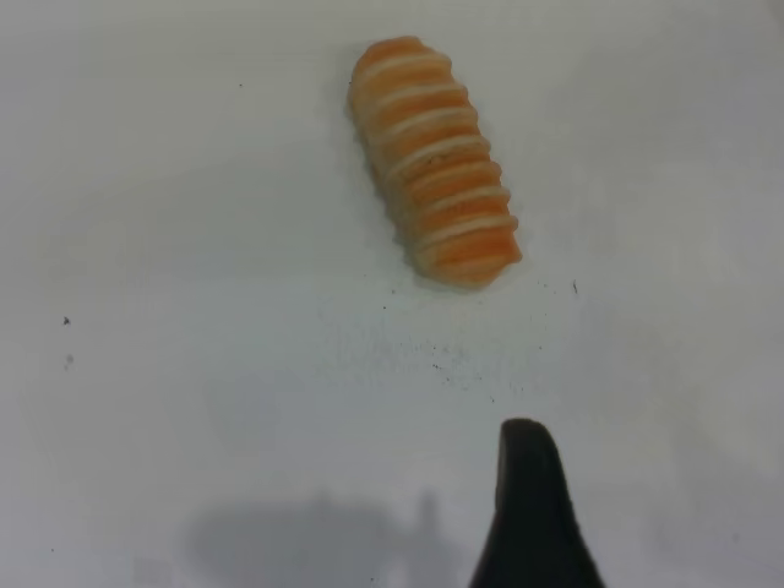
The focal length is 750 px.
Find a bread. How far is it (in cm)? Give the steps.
Location: (436, 174)
Opposite edges: (383, 41), (483, 285)
Size in pixels = √((483 - 383)² + (285 - 41)²) = 264 px
Actual size ≈ 14.7 cm
Distance from the camera = focal length × actual size / size in pixels = 750 × 14.7 / 264 = 41.8 cm
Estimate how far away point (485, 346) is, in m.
0.41
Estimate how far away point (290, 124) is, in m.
0.43
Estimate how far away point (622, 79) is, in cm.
46.3
